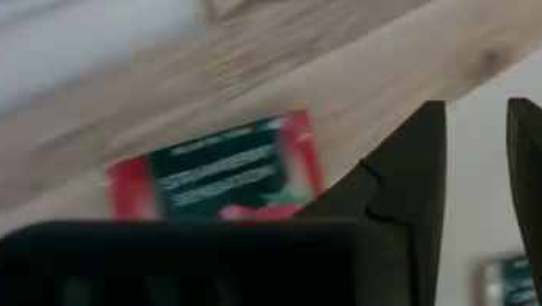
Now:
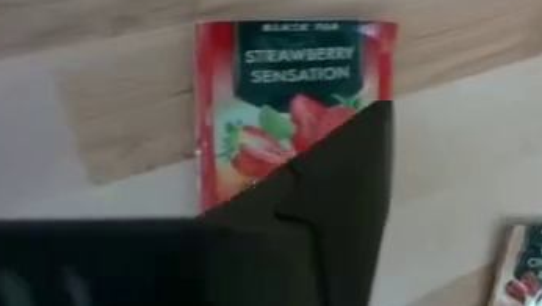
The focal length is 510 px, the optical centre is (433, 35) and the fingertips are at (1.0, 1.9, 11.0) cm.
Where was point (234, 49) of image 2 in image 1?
[150, 180]
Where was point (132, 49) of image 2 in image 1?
[48, 209]
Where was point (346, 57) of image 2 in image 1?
[265, 155]
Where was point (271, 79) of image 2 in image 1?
[195, 198]
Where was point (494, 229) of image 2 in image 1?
[469, 273]
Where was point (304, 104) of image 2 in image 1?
[235, 212]
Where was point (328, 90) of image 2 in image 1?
[254, 192]
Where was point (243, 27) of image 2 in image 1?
[154, 157]
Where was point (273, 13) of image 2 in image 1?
[183, 134]
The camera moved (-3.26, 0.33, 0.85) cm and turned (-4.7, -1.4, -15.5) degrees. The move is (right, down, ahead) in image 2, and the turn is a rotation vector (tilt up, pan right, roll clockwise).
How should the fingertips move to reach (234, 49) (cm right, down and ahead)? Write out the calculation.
Match in image 1: (150, 180)
Lens distortion: small
Corrected for the turn = (150, 180) rotated by (4.7, 1.4, 15.5) degrees = (148, 58)
Shift in x = 148 - 234 = -86 px
Pixels from centre = 148 - 433 = -285 px
Depth = (focal length · move right - pixels from centre · move ahead) / shift = (510 · (-3.26) - (-285) · 0.85) / (-86) = (-1662.6 - (-242.25)) / (-86) = -1420.35 / (-86) = 16.5 cm
Right of the camera = (x - centre x) · depth / focal length = (234 - 433) · 16.5 / 510 = -6.4 cm
Down from the camera = (y - centre y) · depth / focal length = (49 - 35) · 16.5 / 510 = 0.5 cm
Offset = (right, down, depth) - fingertips = (-6.4, 0.5, 16.5) - (1.0, 1.9, 11.0) = (-7.4, -1.4, 5.5) cm
If I closed now, would that point be between the fingertips? no
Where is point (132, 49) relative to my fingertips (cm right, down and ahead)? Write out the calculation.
Match in image 1: (48, 209)
Lens distortion: small
Corrected for the turn = (48, 209) rotated by (4.7, 1.4, 15.5) degrees = (47, 59)
Shift in x = 47 - 132 = -85 px
Pixels from centre = 47 - 433 = -386 px
Depth = (focal length · move right - pixels from centre · move ahead) / shift = (510 · (-3.26) - (-386) · 0.85) / (-85) = (-1662.6 - (-328.1)) / (-85) = -1334.5 / (-85) = 15.7 cm
Right of the camera = (x - centre x) · depth / focal length = (132 - 433) · 15.7 / 510 = -9.3 cm
Down from the camera = (y - centre y) · depth / focal length = (49 - 35) · 15.7 / 510 = 0.4 cm
Offset = (right, down, depth) - fingertips = (-9.3, 0.4, 15.7) - (1.0, 1.9, 11.0) = (-10.3, -1.5, 4.7) cm
If I closed now, would that point be between the fingertips? no
